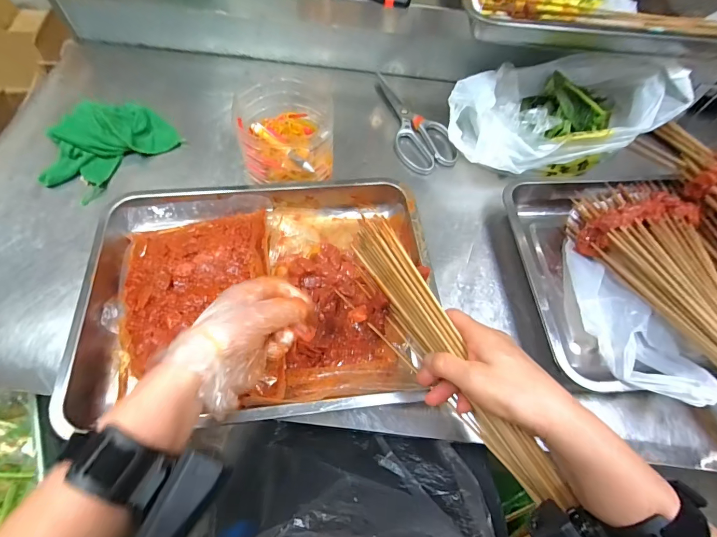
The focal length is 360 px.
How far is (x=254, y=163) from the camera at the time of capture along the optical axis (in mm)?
490

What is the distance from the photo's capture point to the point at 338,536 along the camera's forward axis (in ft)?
0.810

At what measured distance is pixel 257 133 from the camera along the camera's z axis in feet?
1.713

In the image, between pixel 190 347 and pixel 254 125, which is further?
pixel 254 125

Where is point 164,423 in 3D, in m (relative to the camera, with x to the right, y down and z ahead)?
(-0.134, 0.107, 0.247)

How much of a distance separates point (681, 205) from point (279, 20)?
2.278 feet

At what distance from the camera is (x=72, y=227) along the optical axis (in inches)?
19.17

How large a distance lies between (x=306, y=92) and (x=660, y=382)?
69.0 cm

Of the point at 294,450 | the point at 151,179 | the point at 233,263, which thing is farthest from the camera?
the point at 151,179

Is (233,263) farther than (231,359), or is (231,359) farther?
(233,263)

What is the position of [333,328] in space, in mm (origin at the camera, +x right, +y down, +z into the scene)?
(-30, 72, 431)

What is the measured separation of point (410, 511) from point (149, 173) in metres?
0.560

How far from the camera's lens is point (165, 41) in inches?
27.24

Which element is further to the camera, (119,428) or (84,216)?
(84,216)

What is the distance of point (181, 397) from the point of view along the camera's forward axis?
0.249 m

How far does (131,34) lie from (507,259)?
31.58 inches

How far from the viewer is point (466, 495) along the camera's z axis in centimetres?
39.1

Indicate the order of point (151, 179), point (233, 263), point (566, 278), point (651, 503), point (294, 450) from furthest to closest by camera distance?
point (151, 179) → point (566, 278) → point (233, 263) → point (294, 450) → point (651, 503)

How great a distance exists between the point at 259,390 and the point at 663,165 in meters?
0.712

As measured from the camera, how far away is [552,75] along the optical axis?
0.573 metres

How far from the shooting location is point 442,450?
0.441m

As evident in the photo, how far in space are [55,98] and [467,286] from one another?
2.474 ft

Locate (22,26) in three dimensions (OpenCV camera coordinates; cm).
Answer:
(-137.1, -98.6, 145.6)
